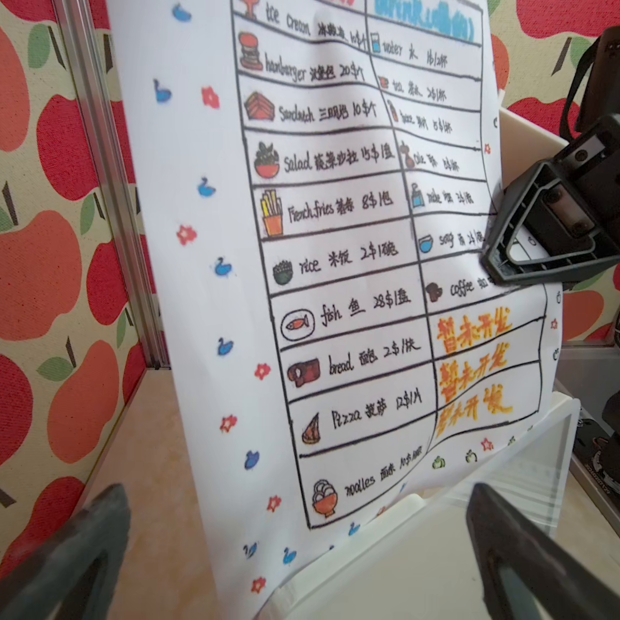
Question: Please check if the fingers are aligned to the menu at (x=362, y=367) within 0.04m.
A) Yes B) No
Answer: A)

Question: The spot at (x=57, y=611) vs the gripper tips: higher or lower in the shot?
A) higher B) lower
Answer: B)

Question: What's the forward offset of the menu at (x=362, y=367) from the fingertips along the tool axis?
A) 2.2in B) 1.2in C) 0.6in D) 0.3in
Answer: A)

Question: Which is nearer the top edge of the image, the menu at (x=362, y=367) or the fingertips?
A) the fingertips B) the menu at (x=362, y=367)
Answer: B)

